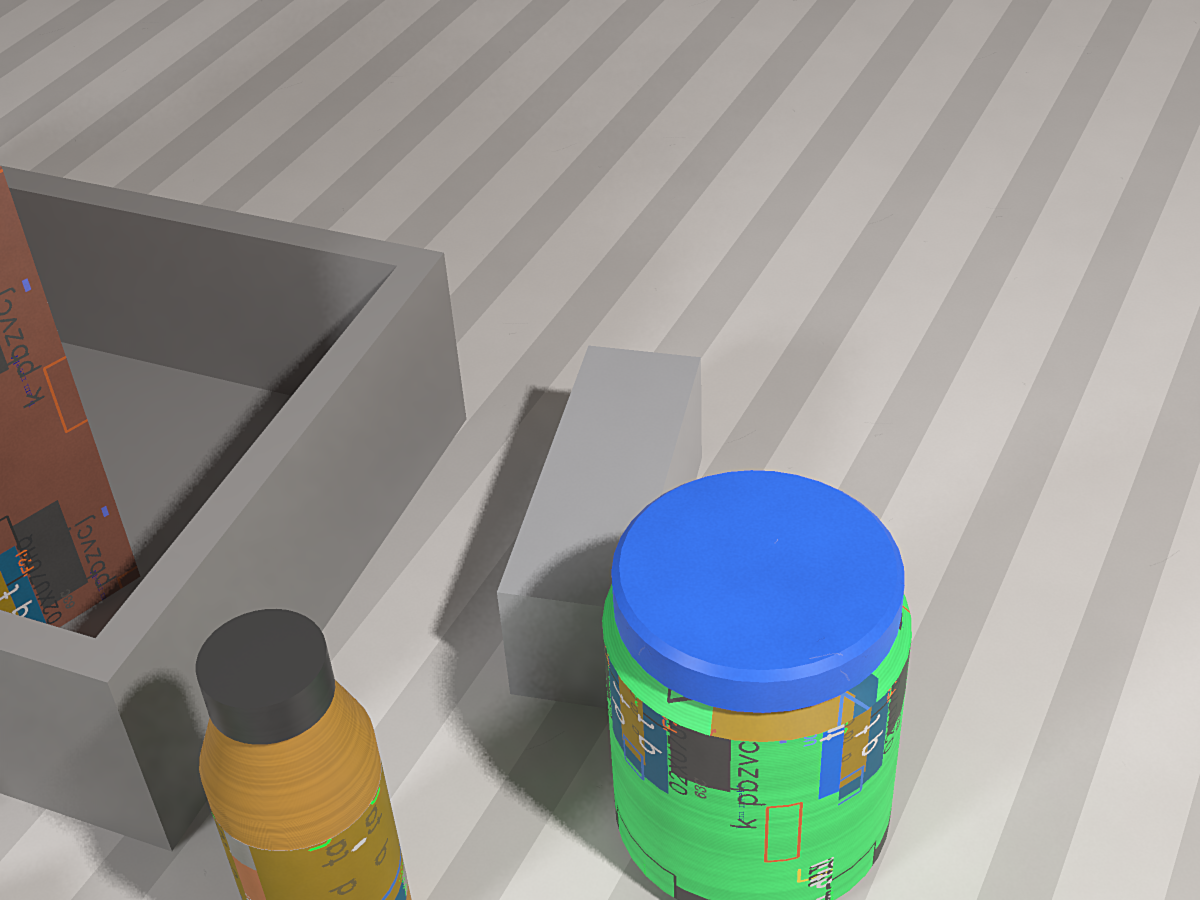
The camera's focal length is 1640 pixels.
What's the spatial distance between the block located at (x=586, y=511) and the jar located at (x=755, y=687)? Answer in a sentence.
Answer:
A string stretched from the block located at (x=586, y=511) to the jar located at (x=755, y=687) would measure 133 millimeters.
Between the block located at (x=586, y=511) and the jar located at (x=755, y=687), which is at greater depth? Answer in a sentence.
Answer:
Of the pair the block located at (x=586, y=511) and the jar located at (x=755, y=687), the one farther out is the block.
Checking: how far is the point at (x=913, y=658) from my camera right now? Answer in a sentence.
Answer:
From the lens, the point at (x=913, y=658) is about 512 millimeters away.
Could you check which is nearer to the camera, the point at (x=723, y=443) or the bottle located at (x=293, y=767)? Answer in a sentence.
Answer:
Of the point at (x=723, y=443) and the bottle located at (x=293, y=767), the one in front from the camera's view is the bottle located at (x=293, y=767).
